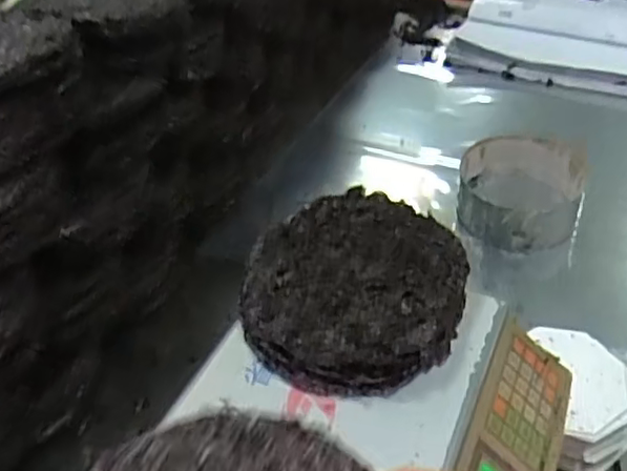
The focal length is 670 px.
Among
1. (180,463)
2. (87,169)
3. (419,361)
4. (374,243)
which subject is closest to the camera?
(180,463)

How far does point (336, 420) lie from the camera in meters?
0.550

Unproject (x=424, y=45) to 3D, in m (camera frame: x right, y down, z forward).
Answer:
(0.262, -0.446, 1.533)

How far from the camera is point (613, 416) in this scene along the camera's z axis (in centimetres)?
73.5

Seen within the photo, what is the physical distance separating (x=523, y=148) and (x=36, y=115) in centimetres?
78.5

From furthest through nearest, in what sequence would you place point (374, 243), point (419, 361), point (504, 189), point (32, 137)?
point (504, 189) > point (32, 137) > point (374, 243) > point (419, 361)

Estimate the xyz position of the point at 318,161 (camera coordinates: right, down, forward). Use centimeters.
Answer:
(1.2, -16.0, 143.1)

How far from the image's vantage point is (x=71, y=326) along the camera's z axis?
811 millimetres

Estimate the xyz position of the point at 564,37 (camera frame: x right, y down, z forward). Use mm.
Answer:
(576, -454, 1474)

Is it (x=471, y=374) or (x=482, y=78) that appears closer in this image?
(x=471, y=374)

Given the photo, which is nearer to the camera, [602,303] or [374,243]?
[374,243]

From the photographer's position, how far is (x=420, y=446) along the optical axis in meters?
0.530

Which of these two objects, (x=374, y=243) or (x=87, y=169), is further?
(x=87, y=169)

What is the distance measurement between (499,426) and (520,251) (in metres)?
0.518

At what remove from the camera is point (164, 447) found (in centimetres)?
36.8

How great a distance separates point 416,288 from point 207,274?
1.798 ft

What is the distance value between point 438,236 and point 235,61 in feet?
2.023

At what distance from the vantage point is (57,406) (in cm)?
84.5

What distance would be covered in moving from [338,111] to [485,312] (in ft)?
2.642

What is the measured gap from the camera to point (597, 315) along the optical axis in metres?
0.926

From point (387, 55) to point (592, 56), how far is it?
458 mm

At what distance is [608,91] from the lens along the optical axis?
136.8 cm

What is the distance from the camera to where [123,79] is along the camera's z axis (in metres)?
0.841
